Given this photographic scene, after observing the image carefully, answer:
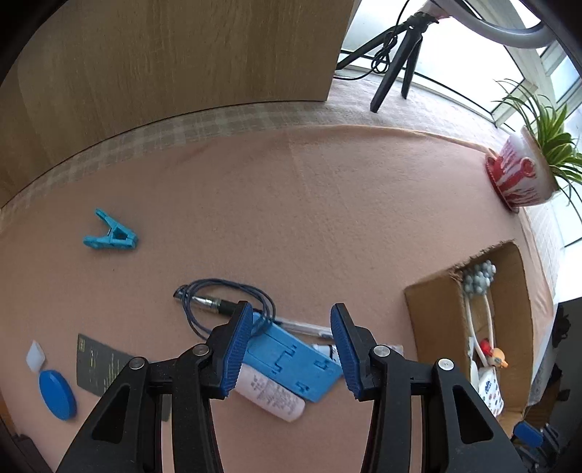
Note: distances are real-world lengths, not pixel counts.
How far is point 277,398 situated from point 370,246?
145 millimetres

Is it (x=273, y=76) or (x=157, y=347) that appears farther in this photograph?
(x=273, y=76)

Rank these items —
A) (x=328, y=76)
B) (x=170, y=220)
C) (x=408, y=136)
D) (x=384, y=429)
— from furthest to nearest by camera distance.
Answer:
1. (x=408, y=136)
2. (x=328, y=76)
3. (x=170, y=220)
4. (x=384, y=429)

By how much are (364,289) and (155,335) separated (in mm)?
169

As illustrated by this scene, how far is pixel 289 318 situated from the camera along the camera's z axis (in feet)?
0.518

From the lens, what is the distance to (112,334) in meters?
0.122

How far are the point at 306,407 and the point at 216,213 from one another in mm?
168

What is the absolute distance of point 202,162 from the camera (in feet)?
0.603

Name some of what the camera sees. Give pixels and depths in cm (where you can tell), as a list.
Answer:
- small bottle [271,395]: 12.2 cm
- coiled cable [234,283]
- blue folding stand [291,360]: 13.6 cm

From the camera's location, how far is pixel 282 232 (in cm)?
17.8

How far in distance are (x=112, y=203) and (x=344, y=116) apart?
0.935 feet

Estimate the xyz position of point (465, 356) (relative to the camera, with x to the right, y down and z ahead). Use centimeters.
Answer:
(12.4, 7.7, 11.1)

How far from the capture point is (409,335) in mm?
173

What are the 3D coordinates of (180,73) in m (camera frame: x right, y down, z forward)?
(-0.114, -0.178, 0.155)

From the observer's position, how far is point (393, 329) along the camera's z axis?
17.2 cm

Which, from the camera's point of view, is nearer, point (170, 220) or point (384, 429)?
point (384, 429)

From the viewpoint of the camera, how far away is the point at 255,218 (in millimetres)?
177

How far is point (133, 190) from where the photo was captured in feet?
0.530
